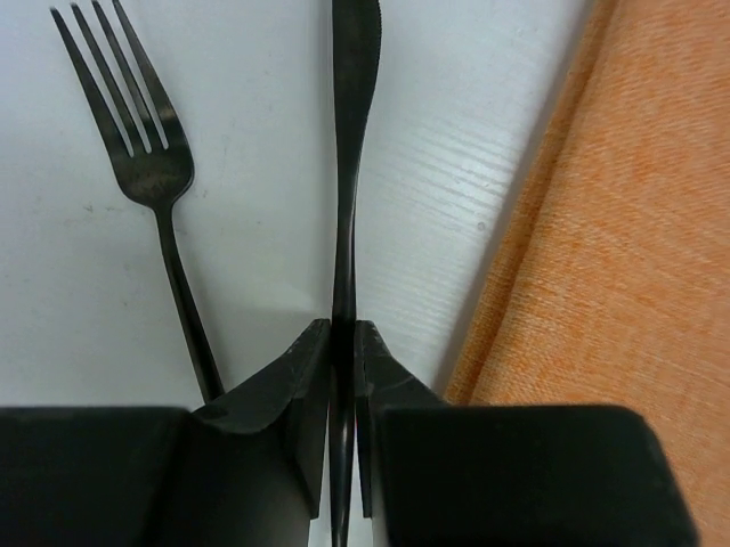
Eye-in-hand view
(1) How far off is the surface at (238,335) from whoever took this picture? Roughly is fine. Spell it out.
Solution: Six inches
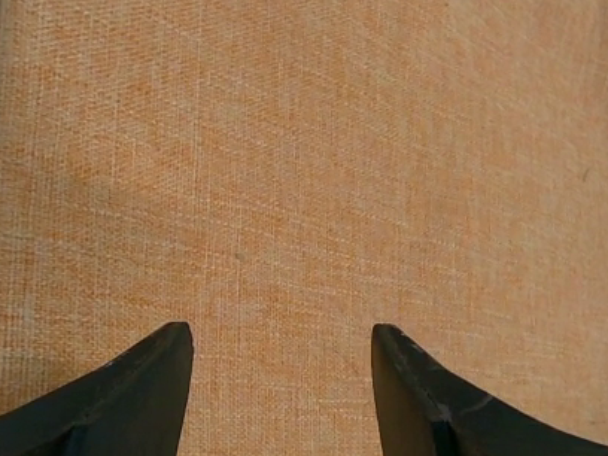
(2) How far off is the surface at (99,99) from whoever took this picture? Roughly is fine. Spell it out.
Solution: Eight inches
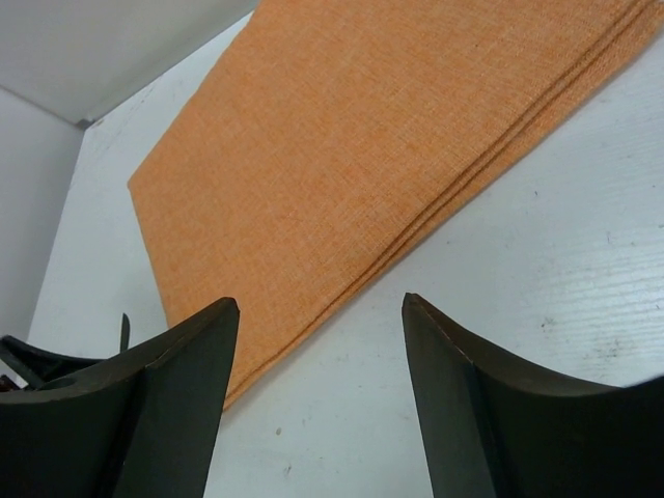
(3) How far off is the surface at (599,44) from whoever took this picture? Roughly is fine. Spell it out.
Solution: Nine inches
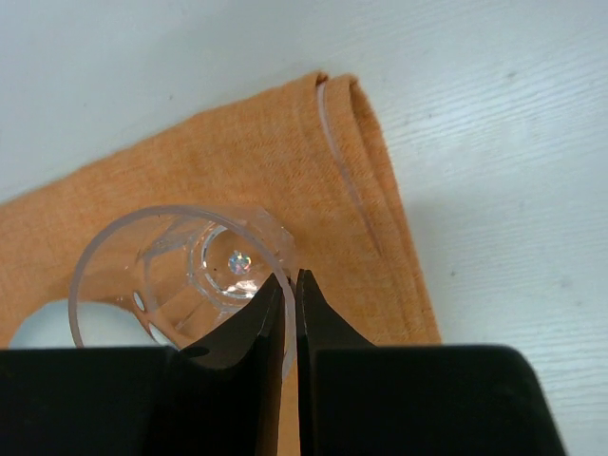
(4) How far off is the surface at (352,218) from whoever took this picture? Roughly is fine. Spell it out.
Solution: Nine inches
